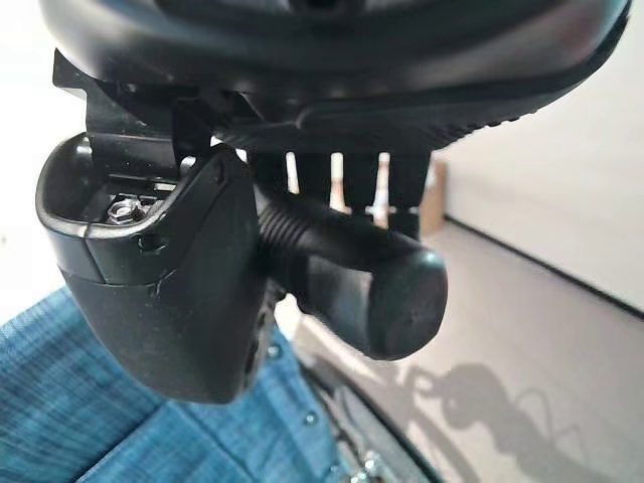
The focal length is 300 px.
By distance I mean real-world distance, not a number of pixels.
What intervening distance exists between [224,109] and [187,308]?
0.043 m

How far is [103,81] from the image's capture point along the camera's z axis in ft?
0.182

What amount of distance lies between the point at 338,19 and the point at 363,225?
2.01 inches

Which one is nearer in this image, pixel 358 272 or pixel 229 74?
pixel 229 74

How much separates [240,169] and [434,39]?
4.5 cm

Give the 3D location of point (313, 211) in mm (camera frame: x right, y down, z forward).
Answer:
(-2, -12, 93)

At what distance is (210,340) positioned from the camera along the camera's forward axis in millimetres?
71

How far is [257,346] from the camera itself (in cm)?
8.6

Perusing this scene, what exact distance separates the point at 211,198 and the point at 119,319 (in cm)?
3.1

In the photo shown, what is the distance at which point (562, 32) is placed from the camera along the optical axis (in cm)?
4.6

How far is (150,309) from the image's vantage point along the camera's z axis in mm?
60

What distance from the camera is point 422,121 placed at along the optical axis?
0.061m

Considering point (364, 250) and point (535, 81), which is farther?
point (364, 250)

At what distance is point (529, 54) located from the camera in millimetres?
48

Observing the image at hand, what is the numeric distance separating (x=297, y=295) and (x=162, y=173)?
0.045 metres

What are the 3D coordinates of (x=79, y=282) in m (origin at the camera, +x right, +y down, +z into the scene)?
(-0.046, 0.006, 0.058)

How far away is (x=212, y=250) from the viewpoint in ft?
0.216

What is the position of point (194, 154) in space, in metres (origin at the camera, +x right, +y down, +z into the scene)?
(-0.027, -0.021, 0.064)

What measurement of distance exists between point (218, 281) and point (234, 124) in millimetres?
36

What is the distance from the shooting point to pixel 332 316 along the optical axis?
0.257ft
